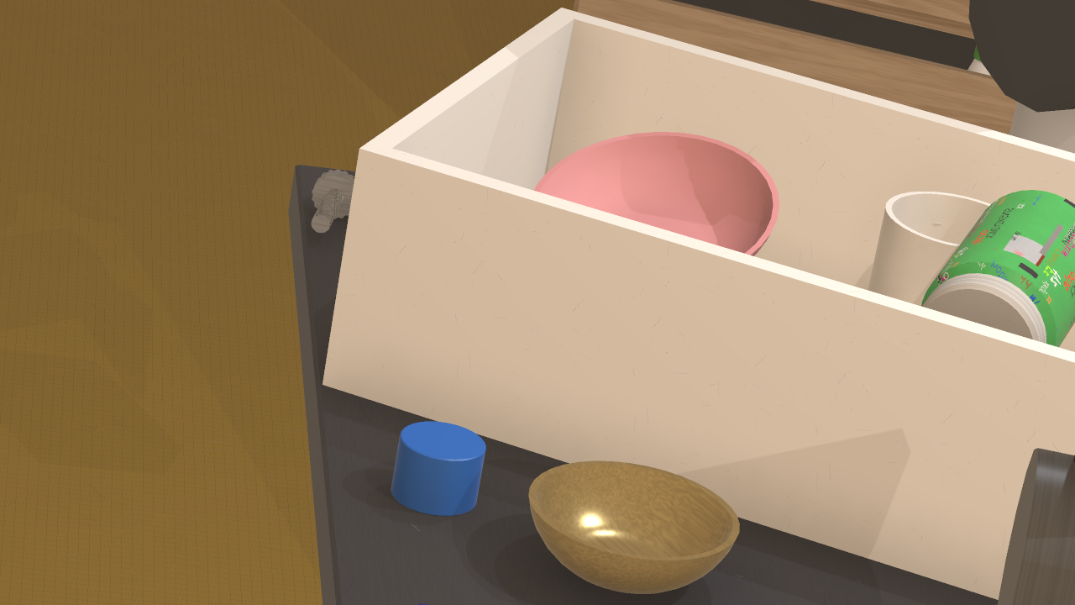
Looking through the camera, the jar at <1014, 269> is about 5.8 ft away.
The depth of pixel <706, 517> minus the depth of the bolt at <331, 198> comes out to -0.9 ft.
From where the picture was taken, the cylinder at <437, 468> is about 5.7 ft away.
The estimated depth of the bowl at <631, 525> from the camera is 5.8 ft.
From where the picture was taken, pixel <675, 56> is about 6.6 ft away.
